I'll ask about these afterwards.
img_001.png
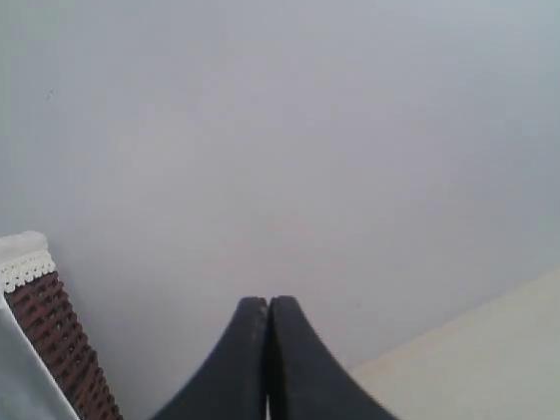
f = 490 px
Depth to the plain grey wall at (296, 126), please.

~64.9 cm

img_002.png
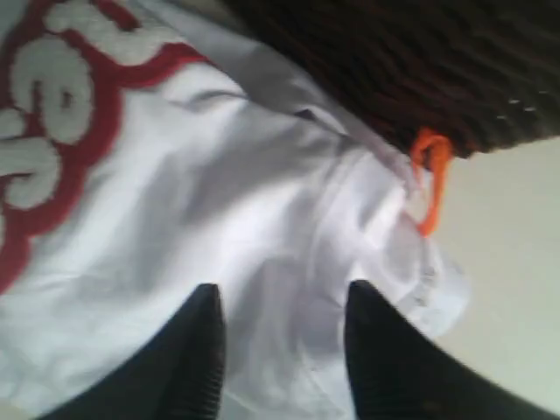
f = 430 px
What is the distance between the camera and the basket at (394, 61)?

~17.0 cm

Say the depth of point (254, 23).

~23.8 cm

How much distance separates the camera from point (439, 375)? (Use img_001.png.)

~59.6 cm

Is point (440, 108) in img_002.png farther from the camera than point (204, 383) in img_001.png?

yes

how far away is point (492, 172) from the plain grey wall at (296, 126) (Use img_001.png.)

~27.7 cm

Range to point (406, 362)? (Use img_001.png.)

~65.5 cm

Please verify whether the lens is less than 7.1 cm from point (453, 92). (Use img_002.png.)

no

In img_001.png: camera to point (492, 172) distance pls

~68.6 cm

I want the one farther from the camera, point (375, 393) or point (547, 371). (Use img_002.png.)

point (547, 371)

